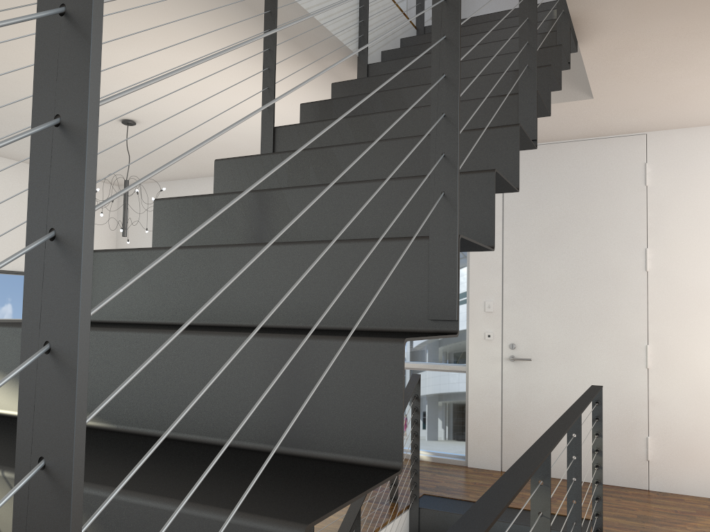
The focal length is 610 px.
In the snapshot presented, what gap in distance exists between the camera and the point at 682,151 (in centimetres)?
374

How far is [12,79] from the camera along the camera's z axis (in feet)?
10.3

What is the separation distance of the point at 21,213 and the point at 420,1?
352 cm

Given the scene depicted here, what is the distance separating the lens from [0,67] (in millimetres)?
2995

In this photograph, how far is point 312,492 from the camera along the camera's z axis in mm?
675

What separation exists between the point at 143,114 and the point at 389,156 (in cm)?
255

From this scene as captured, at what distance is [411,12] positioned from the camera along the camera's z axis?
11.8 feet

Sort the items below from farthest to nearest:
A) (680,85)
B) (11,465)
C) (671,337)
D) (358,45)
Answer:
(671,337) > (680,85) > (358,45) > (11,465)

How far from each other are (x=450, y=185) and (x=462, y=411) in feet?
11.6

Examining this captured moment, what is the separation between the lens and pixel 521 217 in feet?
13.6

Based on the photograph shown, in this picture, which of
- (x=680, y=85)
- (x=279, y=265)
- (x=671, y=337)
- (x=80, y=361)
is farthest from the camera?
(x=671, y=337)

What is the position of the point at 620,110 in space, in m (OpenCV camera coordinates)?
(1.49, -0.96, 3.44)

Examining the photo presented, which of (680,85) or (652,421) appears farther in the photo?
(652,421)

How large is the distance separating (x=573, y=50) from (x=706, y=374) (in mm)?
2162

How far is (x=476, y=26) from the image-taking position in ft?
10.1

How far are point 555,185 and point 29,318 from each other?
13.3 ft

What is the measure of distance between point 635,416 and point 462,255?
152cm

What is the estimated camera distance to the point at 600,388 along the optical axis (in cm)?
284

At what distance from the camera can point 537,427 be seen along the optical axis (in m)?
4.01

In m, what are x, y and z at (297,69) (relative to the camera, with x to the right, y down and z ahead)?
(-0.28, -1.02, 2.95)

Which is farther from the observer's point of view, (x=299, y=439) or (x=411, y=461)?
(x=411, y=461)

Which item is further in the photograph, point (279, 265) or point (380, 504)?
point (380, 504)

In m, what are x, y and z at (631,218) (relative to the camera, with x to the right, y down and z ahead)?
(1.73, -0.40, 3.84)
